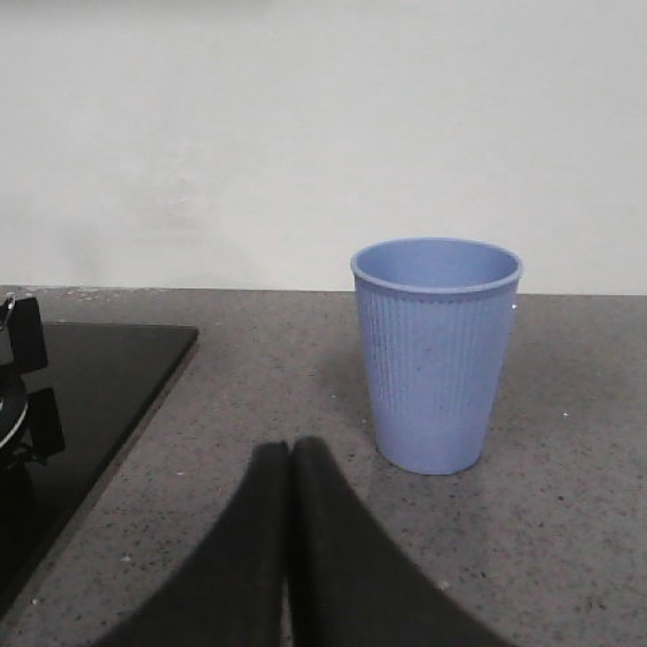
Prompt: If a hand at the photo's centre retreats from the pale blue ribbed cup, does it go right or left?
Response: Left.

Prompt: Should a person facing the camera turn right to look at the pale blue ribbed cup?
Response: No.

